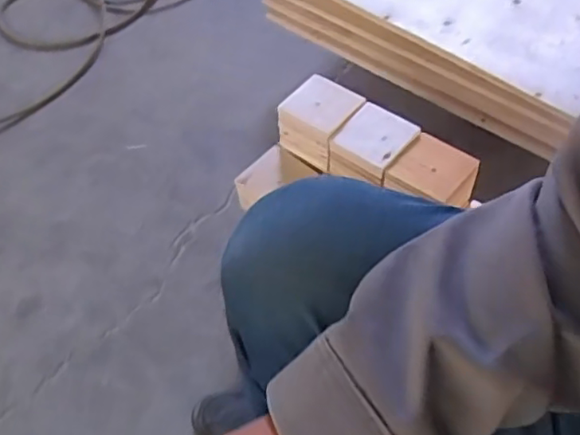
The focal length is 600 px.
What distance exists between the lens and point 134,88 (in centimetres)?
122.4

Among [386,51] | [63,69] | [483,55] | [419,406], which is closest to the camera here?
[419,406]

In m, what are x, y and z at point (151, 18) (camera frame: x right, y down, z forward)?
(-0.302, -0.435, 1.310)

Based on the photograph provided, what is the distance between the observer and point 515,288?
334mm

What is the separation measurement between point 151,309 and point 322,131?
15.34 inches

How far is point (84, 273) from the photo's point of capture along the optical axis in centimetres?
98.8

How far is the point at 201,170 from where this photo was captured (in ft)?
3.594

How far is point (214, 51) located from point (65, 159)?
0.386 metres

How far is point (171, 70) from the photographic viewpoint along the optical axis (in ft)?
4.111

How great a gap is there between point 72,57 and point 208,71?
0.937 feet

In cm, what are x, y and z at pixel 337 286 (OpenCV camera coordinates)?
(3.2, 4.6, 39.6)

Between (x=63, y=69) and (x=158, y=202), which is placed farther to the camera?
(x=63, y=69)

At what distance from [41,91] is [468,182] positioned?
34.55 inches

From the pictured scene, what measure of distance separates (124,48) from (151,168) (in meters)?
0.339

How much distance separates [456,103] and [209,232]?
1.529ft

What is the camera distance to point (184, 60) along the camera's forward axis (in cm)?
126.7

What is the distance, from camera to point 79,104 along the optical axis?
1.198 meters

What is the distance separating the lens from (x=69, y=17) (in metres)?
1.320

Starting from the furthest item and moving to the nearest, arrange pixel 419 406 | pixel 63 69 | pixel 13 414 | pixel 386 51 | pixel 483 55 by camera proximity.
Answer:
pixel 63 69
pixel 386 51
pixel 483 55
pixel 13 414
pixel 419 406

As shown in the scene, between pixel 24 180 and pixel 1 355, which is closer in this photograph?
pixel 1 355

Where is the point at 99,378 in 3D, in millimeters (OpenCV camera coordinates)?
(-280, 238, 883)

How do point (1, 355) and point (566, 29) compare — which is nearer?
point (1, 355)

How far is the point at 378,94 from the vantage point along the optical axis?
111.0 centimetres
